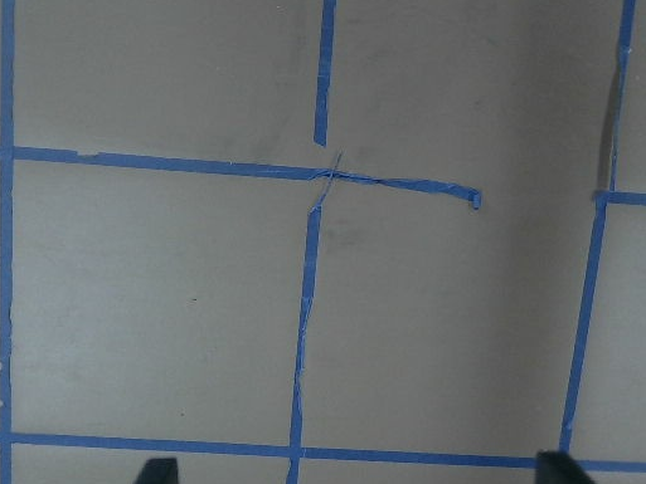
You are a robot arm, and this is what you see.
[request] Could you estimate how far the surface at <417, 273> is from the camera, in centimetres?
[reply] 48.9cm
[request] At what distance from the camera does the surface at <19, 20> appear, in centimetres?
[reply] 44.2cm
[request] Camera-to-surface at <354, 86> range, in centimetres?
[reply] 46.5cm
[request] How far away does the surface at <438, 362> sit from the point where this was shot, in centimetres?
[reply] 50.0cm
